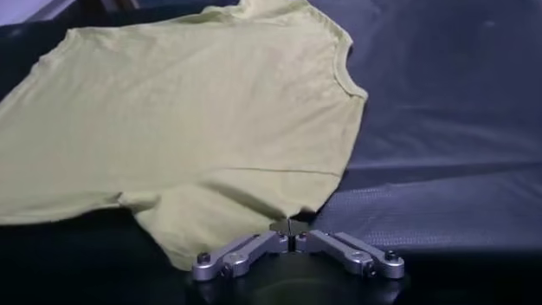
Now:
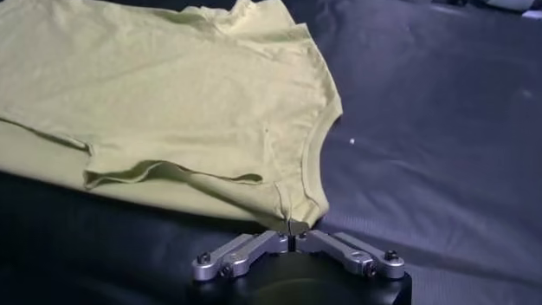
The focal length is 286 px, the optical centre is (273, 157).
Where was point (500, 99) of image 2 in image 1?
[469, 35]
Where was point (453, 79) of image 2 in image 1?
[424, 30]
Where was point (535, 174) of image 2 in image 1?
[518, 84]
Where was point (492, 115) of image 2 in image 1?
[467, 49]
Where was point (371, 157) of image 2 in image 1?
[376, 110]
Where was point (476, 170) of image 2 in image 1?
[468, 94]
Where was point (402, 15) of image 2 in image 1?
out of view
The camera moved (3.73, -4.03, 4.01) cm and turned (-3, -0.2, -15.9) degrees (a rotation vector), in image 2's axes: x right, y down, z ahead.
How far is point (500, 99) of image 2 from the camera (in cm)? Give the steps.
Same point in image 1: (469, 35)
Lens distortion: small
Corrected for the turn = (469, 35) rotated by (3, 0.2, 15.9) degrees = (503, 77)
Parallax in y = 77 - 99 = -22 px
Pixels from centre = 77 - 157 = -80 px
Depth = (focal length * move down - pixels from centre * move ahead) / parallax = (286 * (-4.03) - (-80) * 4.01) / (-22) = (-1152.58 - (-320.8)) / (-22) = -831.78 / (-22) = 37.8 cm
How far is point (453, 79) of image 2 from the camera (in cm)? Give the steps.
Same point in image 1: (424, 30)
Lens distortion: small
Corrected for the turn = (424, 30) rotated by (3, 0.2, 15.9) degrees = (460, 60)
Parallax in y = 60 - 79 = -19 px
Pixels from centre = 60 - 157 = -97 px
Depth = (focal length * move down - pixels from centre * move ahead) / parallax = (286 * (-4.03) - (-97) * 4.01) / (-19) = (-1152.58 - (-388.97)) / (-19) = -763.61 / (-19) = 40.2 cm
